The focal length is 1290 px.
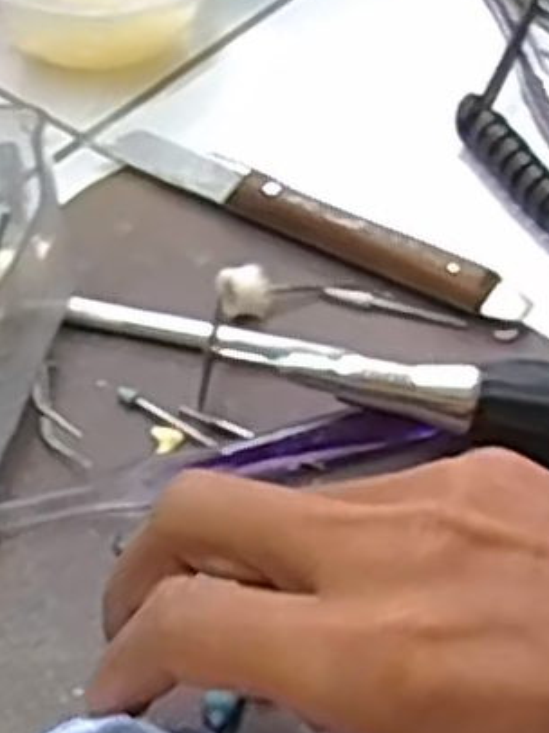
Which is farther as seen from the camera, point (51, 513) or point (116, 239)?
point (116, 239)

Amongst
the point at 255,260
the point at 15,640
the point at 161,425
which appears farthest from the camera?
the point at 255,260

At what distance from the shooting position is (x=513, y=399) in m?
0.341

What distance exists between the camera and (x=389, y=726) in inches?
9.11

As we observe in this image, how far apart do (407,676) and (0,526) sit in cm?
14.1

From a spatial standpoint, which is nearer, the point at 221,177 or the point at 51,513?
the point at 51,513

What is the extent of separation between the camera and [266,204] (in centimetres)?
41.2

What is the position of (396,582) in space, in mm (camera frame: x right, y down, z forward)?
(22, 39, 242)

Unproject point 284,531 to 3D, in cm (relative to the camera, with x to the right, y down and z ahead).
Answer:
(0.2, 3.2, 25.7)

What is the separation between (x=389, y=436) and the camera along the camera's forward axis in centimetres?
35.6

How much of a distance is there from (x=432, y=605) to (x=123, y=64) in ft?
0.947

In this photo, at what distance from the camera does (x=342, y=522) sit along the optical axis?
253 millimetres

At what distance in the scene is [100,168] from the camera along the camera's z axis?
0.435m

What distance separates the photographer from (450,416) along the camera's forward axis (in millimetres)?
344

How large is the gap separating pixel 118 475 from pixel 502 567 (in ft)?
0.439

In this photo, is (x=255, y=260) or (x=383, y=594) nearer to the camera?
(x=383, y=594)

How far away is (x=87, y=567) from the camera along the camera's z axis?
0.329 metres

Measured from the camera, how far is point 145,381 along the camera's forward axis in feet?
1.213

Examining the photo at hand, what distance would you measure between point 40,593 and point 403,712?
0.124m

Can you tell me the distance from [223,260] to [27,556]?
0.117m

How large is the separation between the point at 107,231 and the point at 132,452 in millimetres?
92

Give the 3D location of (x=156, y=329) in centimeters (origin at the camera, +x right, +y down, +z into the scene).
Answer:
(-3.5, -1.1, 37.8)

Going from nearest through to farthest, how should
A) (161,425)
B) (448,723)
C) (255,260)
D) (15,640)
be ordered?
(448,723) → (15,640) → (161,425) → (255,260)
